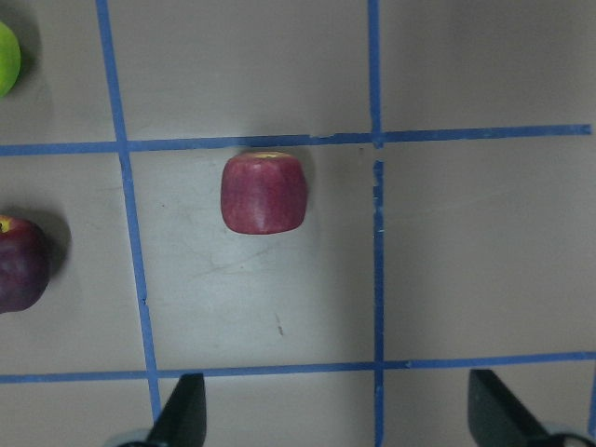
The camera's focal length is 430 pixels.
Q: Determine how far the end effector tips are from the red apple @ (264, 183).
A: 0.213 m.
